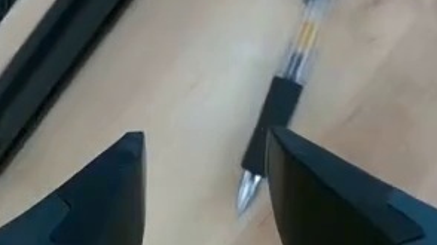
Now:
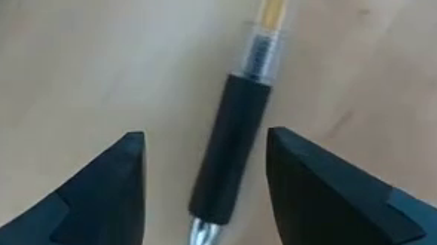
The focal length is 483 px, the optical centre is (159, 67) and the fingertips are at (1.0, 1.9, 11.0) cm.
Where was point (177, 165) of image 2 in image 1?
[235, 135]
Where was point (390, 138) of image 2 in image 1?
[387, 129]
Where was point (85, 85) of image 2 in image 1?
[176, 78]
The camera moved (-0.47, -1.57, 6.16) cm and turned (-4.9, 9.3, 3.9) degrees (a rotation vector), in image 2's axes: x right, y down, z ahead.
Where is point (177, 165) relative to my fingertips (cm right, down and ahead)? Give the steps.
Same point in image 1: (235, 135)
Lens distortion: small
Without the rotation = (235, 135) rotated by (4.9, -9.3, -3.9) degrees = (159, 90)
Shift in y = 90 - 165 = -75 px
Pixels from centre = 90 - 67 = 23 px
Depth = (focal length × move down - pixels from centre × move ahead) / shift = (483 × (-1.57) - 23 × 6.16) / (-75) = (-758.31 - 141.68) / (-75) = -899.99 / (-75) = 12.0 cm
Right of the camera = (x - centre x) × depth / focal length = (177 - 159) × 12.0 / 483 = 0.4 cm
Down from the camera = (y - centre y) × depth / focal length = (165 - 67) × 12.0 / 483 = 2.4 cm
From the fingertips = (right, down, depth) - fingertips = (0.4, 2.4, 12.0) - (1.0, 1.9, 11.0) = (-0.6, 0.5, 1.0) cm
Would the fingertips close on that exact spot? maybe
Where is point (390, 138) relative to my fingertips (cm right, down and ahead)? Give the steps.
Same point in image 1: (387, 129)
Lens distortion: small
Without the rotation = (387, 129) rotated by (4.9, -9.3, -3.9) degrees = (298, 73)
Shift in x = 298 - 390 = -92 px
Pixels from centre = 298 - 159 = 139 px
Depth = (focal length × move right - pixels from centre × move ahead) / shift = (483 × (-0.47) - 139 × 6.16) / (-92) = (-227.01 - 856.24) / (-92) = -1083.25 / (-92) = 11.8 cm
Right of the camera = (x - centre x) × depth / focal length = (390 - 159) × 11.8 / 483 = 5.6 cm
Down from the camera = (y - centre y) × depth / focal length = (138 - 67) × 11.8 / 483 = 1.7 cm
From the fingertips = (right, down, depth) - fingertips = (5.6, 1.7, 11.8) - (1.0, 1.9, 11.0) = (4.6, -0.2, 0.8) cm
Would the fingertips close on that exact spot? maybe
